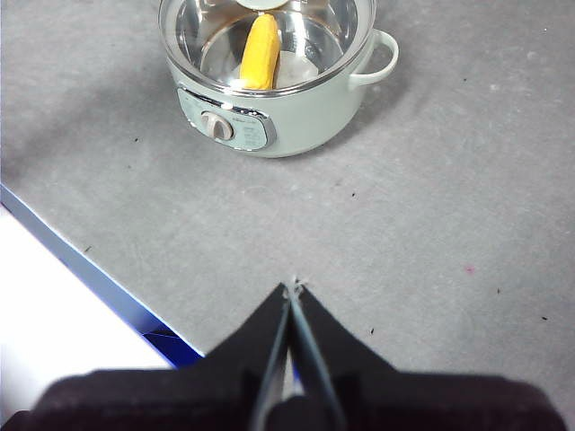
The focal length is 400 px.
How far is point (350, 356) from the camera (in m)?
0.085
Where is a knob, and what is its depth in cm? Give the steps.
Pixel: (218, 129)
Edges: (204, 125), (231, 125)
Apparent span = 231 - 204 = 27 px
Real span: about 3.1 cm
Distance from the camera = focal length * real span / apparent span = 400 * 3.1 / 27 = 45.9 cm
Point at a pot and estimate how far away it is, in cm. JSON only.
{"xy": [330, 38], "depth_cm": 52.6}
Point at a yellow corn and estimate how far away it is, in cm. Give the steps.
Pixel: (262, 45)
Edges: (244, 48), (277, 54)
Apparent span = sqrt((277 - 244)^2 + (54 - 48)^2) = 34 px
Real span: about 4.2 cm
Distance from the camera = focal length * real span / apparent span = 400 * 4.2 / 34 = 49.4 cm
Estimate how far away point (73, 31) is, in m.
0.630
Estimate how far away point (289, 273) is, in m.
0.470
